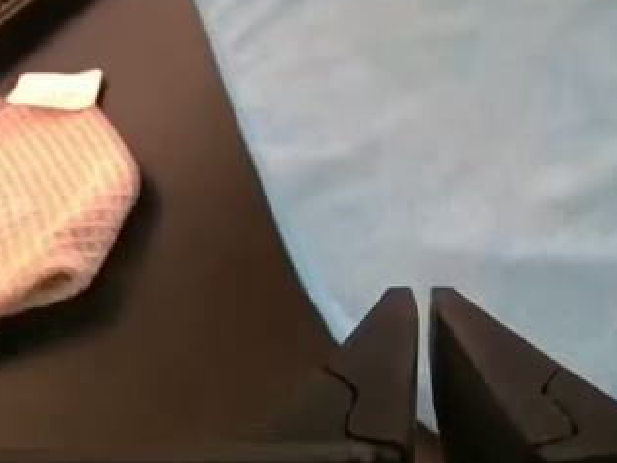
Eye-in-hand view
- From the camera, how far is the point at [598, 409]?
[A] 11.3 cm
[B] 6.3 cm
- B
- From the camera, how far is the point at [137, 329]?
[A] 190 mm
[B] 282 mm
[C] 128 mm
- B
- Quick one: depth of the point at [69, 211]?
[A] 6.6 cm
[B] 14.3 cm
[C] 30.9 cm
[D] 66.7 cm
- C
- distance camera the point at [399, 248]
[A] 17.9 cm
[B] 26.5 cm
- B
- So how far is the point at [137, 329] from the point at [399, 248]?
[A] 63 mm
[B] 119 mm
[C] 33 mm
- B
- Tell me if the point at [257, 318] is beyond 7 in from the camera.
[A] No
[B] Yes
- B
